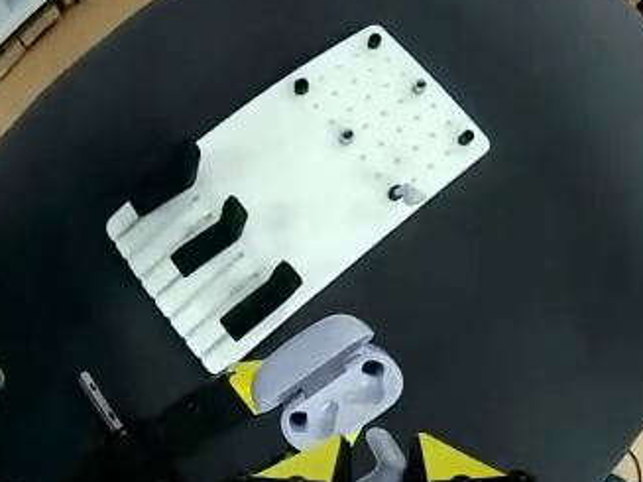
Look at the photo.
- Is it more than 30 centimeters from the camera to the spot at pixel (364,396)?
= No.
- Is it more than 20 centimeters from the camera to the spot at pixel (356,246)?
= Yes.
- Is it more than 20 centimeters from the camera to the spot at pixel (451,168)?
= Yes.
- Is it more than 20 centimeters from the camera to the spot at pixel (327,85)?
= Yes.
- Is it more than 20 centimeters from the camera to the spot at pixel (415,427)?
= Yes.
